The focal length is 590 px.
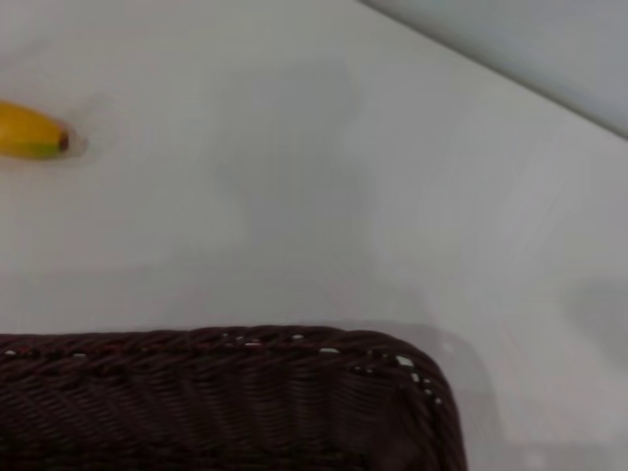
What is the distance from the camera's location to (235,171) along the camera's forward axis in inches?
15.67

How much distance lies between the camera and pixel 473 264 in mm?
369

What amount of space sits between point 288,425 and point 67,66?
0.986 ft

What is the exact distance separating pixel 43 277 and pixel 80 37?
18.7cm

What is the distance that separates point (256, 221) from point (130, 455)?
0.506 ft

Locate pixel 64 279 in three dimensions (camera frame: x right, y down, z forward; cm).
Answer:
(-15.7, 2.6, 36.6)

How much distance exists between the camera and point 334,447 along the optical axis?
325 millimetres

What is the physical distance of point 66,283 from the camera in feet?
1.20

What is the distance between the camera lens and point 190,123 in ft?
1.35

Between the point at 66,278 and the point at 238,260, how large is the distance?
10.5 cm

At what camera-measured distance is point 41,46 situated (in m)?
0.44

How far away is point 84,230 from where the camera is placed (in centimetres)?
37.9

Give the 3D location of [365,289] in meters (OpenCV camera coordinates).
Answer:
(0.028, 0.033, 0.365)

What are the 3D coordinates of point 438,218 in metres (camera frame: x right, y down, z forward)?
(0.075, -0.012, 0.381)

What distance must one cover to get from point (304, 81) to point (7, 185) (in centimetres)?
21.0

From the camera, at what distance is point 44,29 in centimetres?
44.6

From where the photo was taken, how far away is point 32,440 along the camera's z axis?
32.2cm

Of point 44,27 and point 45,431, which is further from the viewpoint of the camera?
point 44,27

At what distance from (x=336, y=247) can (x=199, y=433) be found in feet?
0.44
